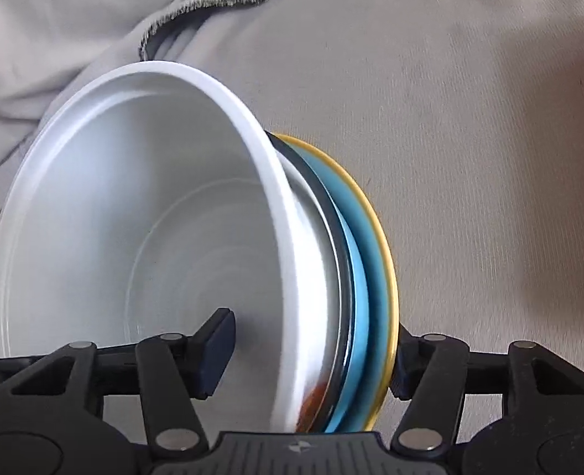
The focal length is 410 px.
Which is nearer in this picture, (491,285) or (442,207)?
(491,285)

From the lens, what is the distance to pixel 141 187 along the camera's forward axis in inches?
5.67

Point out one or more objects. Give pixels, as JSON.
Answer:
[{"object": "yellow plate", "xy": [384, 246]}]

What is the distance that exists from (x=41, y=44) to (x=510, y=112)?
0.60 m

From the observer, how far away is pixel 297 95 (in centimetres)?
27.0

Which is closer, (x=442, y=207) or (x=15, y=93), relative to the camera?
(x=442, y=207)

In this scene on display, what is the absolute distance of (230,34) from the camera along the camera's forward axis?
363 millimetres

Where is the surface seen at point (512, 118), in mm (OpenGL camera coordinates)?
(110, 58, -180)

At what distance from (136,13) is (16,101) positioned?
0.852 feet

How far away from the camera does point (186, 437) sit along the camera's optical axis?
58mm

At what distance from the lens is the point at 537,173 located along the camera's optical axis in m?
0.16

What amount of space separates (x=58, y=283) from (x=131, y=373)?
0.267 ft

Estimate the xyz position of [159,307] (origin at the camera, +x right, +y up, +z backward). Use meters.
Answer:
(-0.052, -0.027, -0.154)

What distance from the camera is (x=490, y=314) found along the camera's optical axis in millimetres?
154

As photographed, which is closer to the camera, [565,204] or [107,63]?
[565,204]

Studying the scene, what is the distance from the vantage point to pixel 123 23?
469 millimetres

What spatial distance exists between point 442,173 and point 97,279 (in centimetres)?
16.2

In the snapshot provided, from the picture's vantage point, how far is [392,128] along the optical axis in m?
0.22
